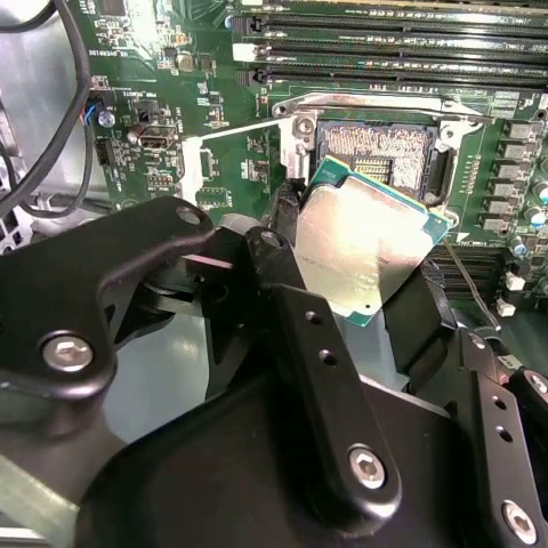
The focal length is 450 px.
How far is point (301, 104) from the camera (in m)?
0.215
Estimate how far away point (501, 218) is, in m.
0.246
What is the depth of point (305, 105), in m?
0.215
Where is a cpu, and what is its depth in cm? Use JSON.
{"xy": [357, 235], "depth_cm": 13.9}
